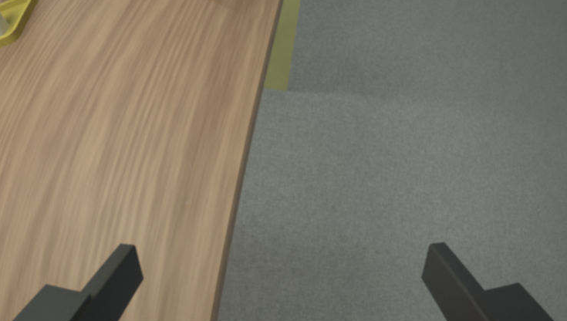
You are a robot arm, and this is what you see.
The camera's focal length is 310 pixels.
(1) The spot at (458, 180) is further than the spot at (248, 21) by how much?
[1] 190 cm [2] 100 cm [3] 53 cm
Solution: [2]
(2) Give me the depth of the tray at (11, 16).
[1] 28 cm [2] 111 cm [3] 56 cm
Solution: [1]
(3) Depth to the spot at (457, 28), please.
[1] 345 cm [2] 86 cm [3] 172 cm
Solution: [3]
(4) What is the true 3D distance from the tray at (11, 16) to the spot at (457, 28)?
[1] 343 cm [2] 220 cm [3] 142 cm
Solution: [2]
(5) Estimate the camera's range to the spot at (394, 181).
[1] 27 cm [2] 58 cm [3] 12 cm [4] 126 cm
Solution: [4]
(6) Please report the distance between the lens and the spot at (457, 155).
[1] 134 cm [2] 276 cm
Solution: [1]
